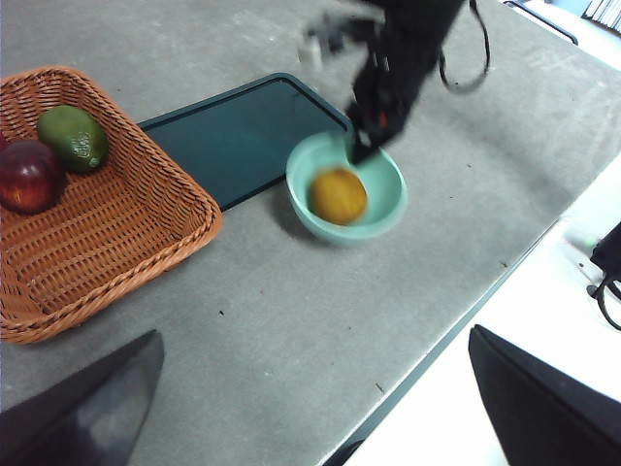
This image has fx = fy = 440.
The gap between the jaw tips and the brown-orange oval fruit @ column 338, row 195 is about 0.342 metres.
